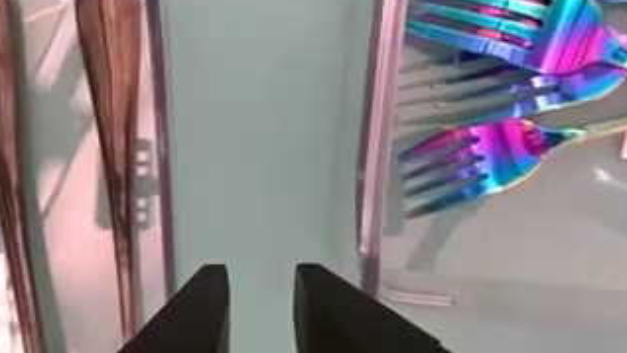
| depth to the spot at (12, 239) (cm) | 19.9 |
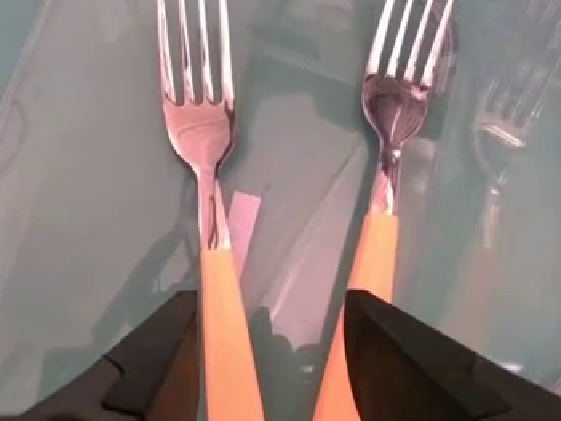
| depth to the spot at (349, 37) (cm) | 20.0 |
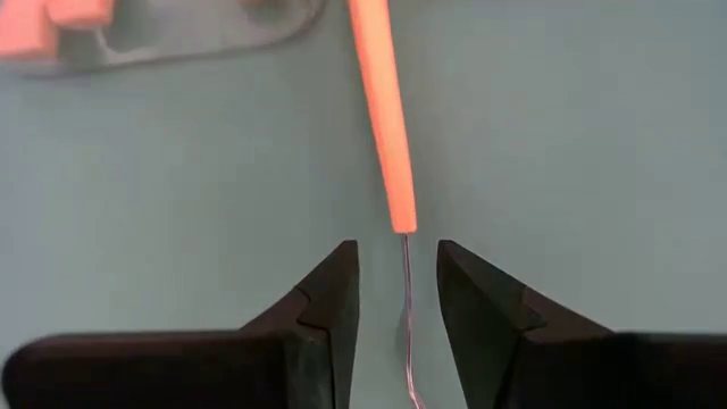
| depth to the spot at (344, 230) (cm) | 14.6 |
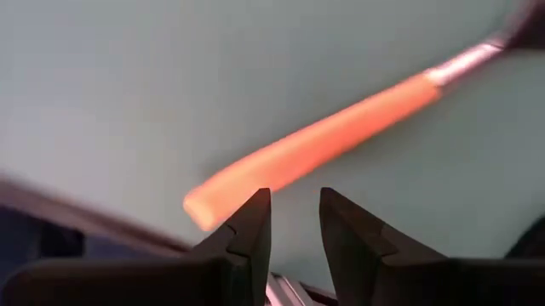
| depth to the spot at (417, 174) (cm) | 12.8 |
